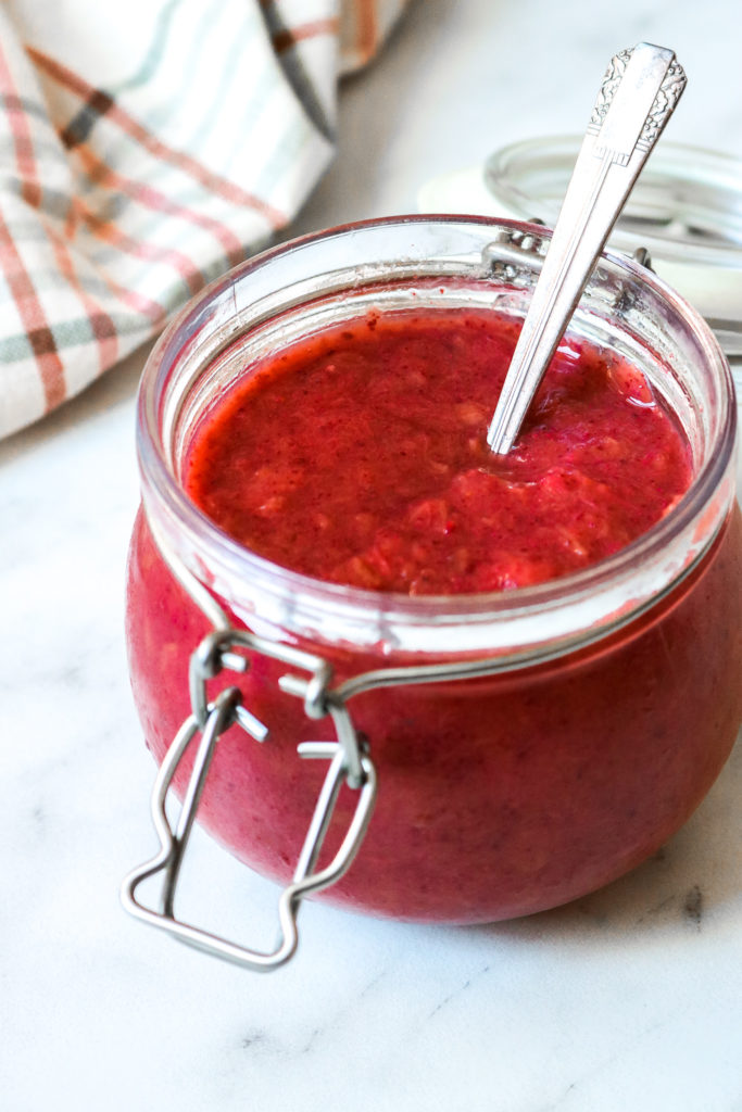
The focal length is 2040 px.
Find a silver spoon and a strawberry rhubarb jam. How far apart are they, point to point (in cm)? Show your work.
Silver spoon: pixel (588, 216), depth ~ 32.7 cm
Strawberry rhubarb jam: pixel (429, 466), depth ~ 33.9 cm
Difference in the image plane ~ 4.7 cm
Depth difference = 33.9 - 32.7 = 1.2 cm
Straight-line distance = sqrt(difference in the image plane**2 + depth difference**2) = sqrt(4.7**2 + 1.2**2) = 4.9 cm
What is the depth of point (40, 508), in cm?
43.5
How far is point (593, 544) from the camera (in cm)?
32.1
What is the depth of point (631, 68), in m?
0.324
